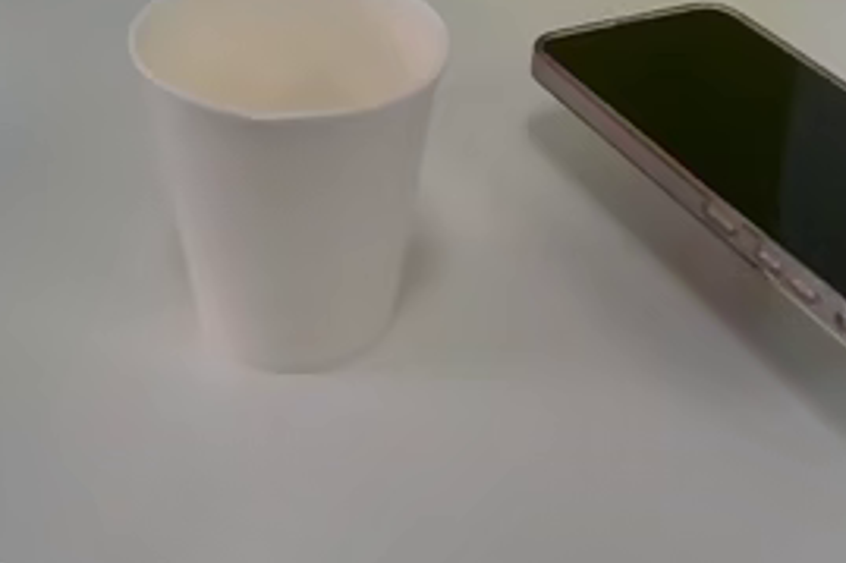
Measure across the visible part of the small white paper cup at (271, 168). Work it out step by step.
Actual size ≈ 6.0 cm
Opposite edges: (171, 195), (427, 128)
Size in the image = √((427 - 171)² + (195 - 128)²) = 265 px
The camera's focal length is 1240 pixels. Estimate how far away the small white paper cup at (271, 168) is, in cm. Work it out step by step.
Depth = focal length · actual size / size in the image = 1240 · 6.0 / 265 = 28.1 cm
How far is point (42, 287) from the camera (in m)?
0.33
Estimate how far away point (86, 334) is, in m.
0.32
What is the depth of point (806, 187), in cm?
32.8
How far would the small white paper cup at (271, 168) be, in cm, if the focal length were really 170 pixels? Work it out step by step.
Depth = focal length · actual size / size in the image = 170 · 6.0 / 265 = 3.8 cm
